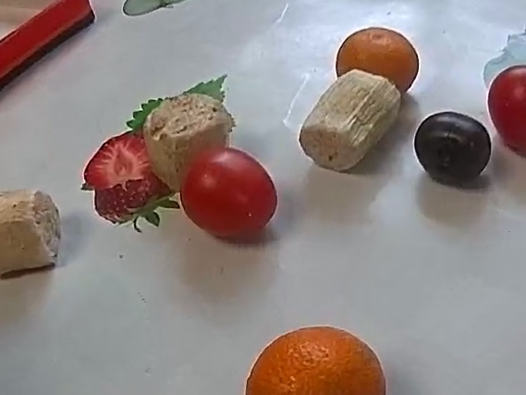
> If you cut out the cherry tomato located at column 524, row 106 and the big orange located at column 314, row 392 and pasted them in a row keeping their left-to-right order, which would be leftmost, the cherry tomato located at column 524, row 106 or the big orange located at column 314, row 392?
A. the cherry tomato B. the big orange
B. the big orange
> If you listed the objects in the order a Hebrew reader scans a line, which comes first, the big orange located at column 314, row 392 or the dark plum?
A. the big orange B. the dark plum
B. the dark plum
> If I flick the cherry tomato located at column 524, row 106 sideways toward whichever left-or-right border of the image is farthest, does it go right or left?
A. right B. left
B. left
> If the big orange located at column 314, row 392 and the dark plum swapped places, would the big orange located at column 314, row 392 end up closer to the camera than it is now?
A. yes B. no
B. no
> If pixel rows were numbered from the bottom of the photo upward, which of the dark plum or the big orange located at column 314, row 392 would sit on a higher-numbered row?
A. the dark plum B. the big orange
A. the dark plum
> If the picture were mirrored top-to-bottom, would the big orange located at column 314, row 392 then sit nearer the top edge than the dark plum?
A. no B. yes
B. yes
